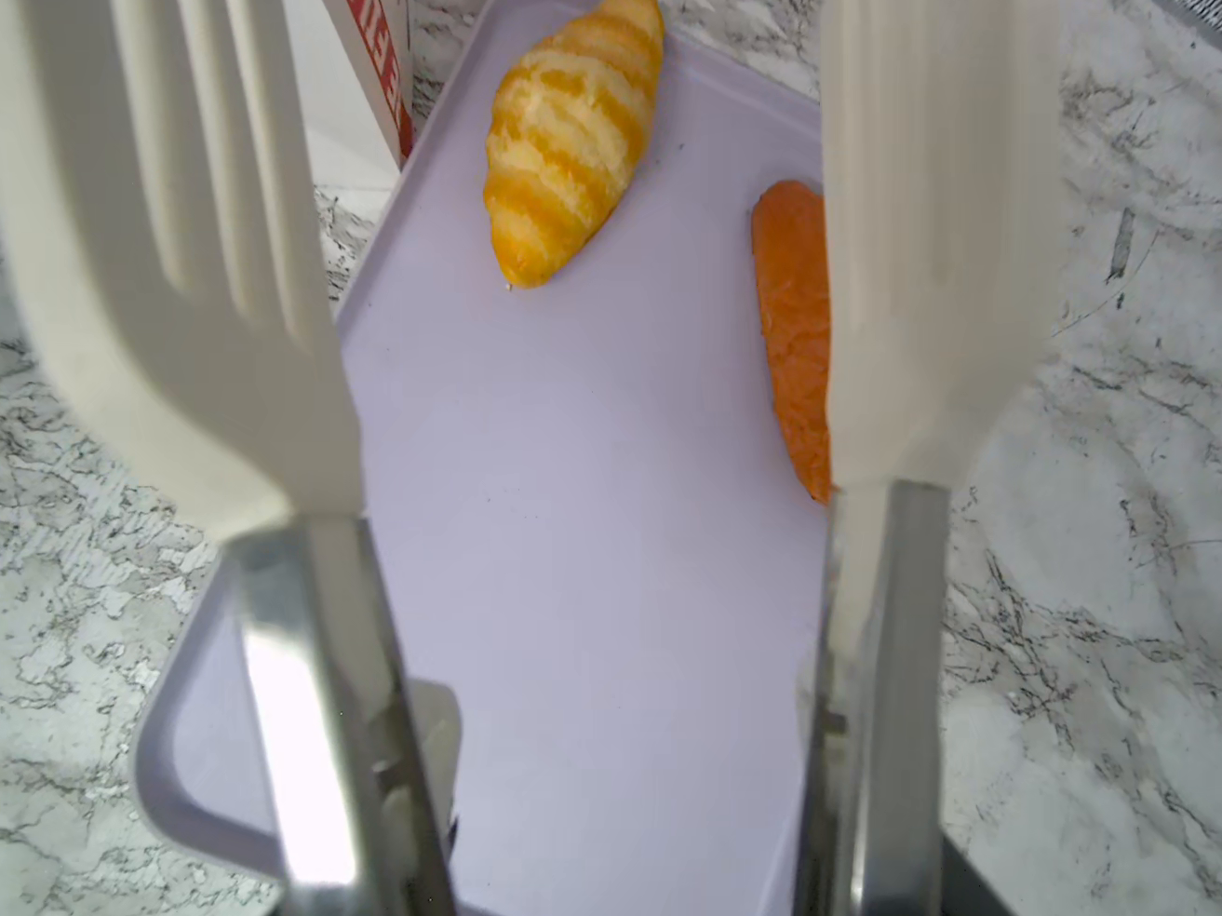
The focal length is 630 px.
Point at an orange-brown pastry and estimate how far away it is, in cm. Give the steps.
Location: (792, 210)
Edge pixels: (785, 181), (803, 485)
Apparent size = sqrt((803 - 785)^2 + (485 - 181)^2) = 305 px
Actual size ≈ 13.4 cm
Depth = focal length * actual size / apparent size = 630 * 13.4 / 305 = 27.7 cm
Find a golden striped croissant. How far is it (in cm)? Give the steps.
Location: (569, 137)
Edge pixels: (544, 282), (589, 13)
Apparent size = sqrt((589 - 544)^2 + (282 - 13)^2) = 273 px
Actual size ≈ 11.2 cm
Depth = focal length * actual size / apparent size = 630 * 11.2 / 273 = 25.8 cm
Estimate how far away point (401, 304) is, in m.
0.280
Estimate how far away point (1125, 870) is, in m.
0.302
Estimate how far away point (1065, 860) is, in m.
0.298
